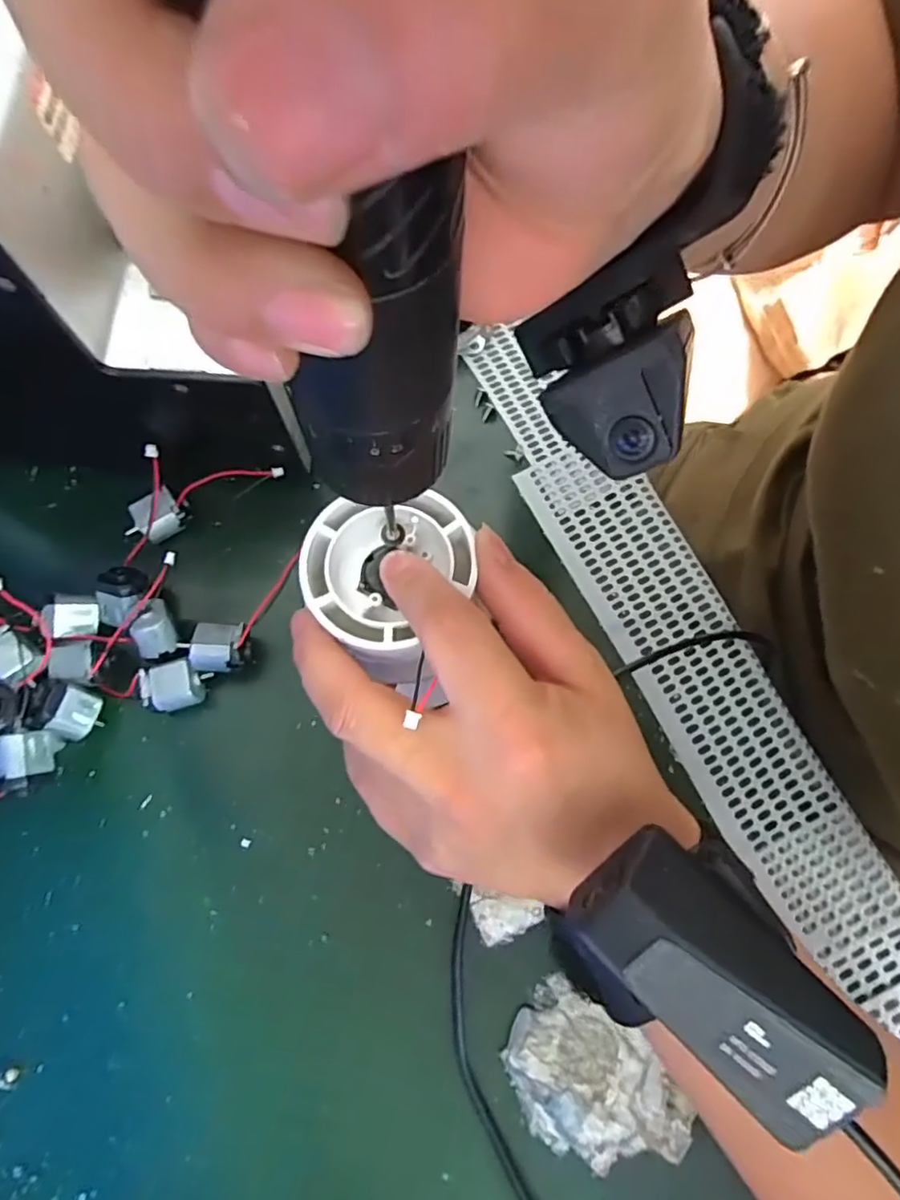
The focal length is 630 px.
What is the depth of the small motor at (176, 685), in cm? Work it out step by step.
Edge pixels: (140, 697), (201, 678)
Real size ≈ 2.6 cm
Size in pixels = √((201 − 140)² + (697 − 678)²) = 64 px
Distance = focal length × real size / size in pixels = 630 × 2.6 / 64 = 25.6 cm
